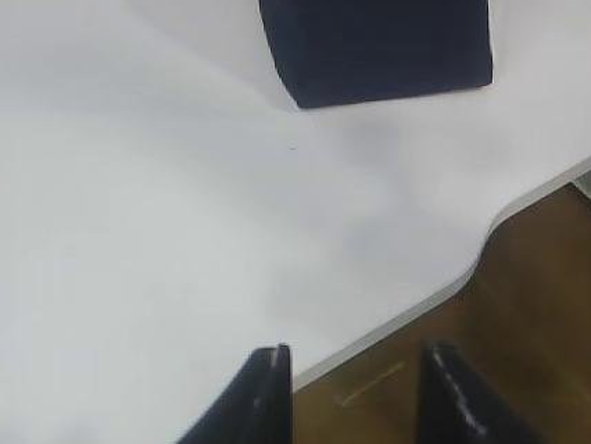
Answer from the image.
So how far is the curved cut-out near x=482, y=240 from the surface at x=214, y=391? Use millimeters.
roughly 172 mm
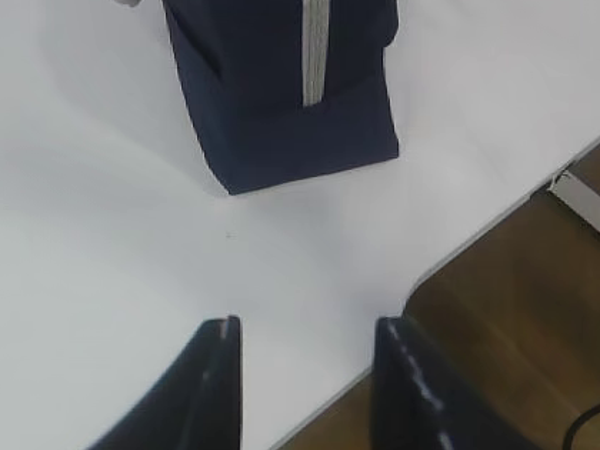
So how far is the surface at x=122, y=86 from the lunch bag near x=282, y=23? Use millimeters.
roughly 247 mm
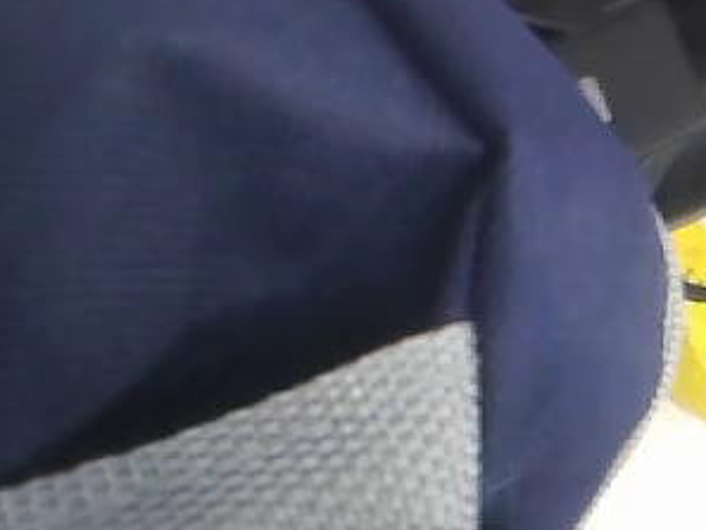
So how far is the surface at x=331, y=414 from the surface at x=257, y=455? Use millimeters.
roughly 7 mm
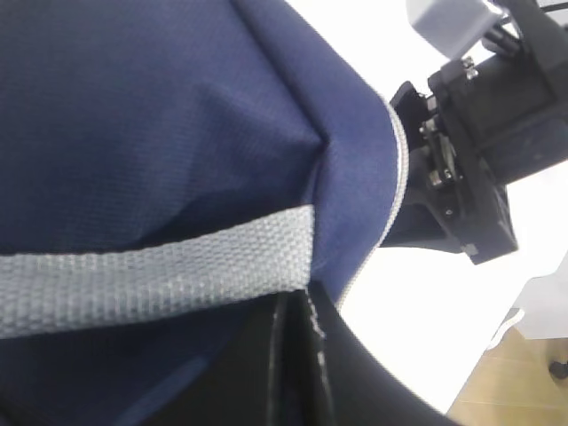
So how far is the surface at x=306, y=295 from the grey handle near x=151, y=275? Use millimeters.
roughly 36 mm
